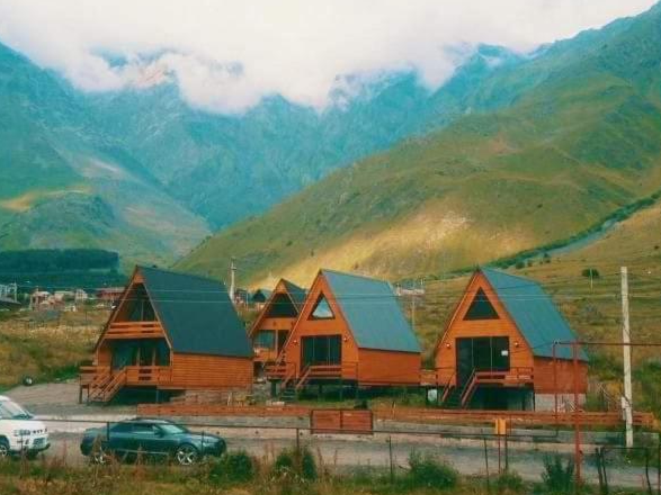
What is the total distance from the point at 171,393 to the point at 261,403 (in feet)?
19.7

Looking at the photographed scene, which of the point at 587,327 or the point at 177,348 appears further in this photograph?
the point at 587,327

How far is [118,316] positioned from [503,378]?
22.8 m

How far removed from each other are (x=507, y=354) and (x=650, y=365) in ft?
53.8

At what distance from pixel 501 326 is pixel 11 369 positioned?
33.4 meters

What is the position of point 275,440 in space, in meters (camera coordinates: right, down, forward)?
(-2.15, 7.55, 33.75)

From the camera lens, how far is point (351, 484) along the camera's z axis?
24.0 m

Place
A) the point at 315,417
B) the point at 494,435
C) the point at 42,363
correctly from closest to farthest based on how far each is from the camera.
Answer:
the point at 494,435
the point at 315,417
the point at 42,363

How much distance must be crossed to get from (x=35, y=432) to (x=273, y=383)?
2387 cm

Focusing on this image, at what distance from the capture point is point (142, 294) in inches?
2012

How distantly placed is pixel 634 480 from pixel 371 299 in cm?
2872

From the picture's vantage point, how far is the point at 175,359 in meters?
48.8

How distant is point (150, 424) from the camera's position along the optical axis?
29.8 metres

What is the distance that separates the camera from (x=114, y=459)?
23.7 meters

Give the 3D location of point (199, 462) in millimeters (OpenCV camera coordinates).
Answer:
(-3884, 6416, 25727)

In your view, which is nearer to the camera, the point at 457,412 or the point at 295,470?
the point at 295,470

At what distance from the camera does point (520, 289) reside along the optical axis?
49246 millimetres

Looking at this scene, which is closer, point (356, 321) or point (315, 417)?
point (315, 417)

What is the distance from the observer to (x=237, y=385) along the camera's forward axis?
175 ft

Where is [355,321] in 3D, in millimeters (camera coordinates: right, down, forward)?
(1464, 4359, 50976)

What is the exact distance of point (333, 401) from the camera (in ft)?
165

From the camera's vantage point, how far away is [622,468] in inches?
1186

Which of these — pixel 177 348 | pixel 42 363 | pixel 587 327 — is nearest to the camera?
pixel 177 348
